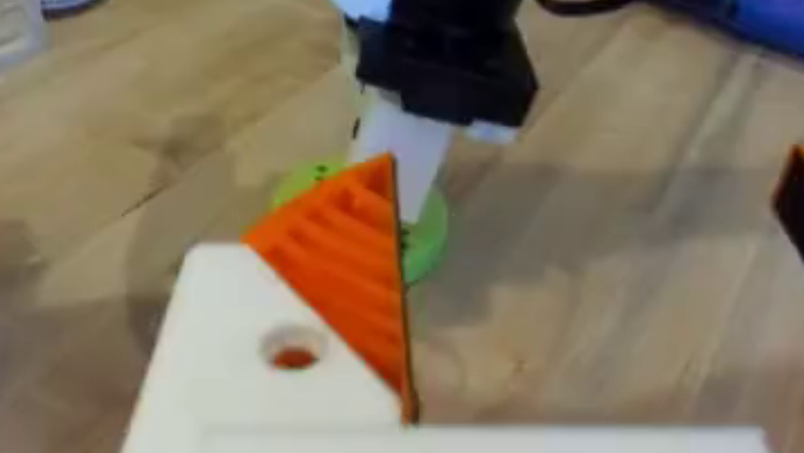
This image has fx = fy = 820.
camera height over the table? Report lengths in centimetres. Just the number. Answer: 28.7
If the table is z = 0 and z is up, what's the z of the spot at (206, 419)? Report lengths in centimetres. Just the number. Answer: 21.7
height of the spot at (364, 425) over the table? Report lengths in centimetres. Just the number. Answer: 22.0
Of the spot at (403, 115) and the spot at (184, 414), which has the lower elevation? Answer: spot at (403, 115)
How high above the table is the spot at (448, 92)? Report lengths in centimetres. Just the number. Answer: 13.7
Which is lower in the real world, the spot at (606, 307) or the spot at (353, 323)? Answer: spot at (606, 307)
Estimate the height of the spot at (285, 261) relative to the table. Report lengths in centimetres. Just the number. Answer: 21.2
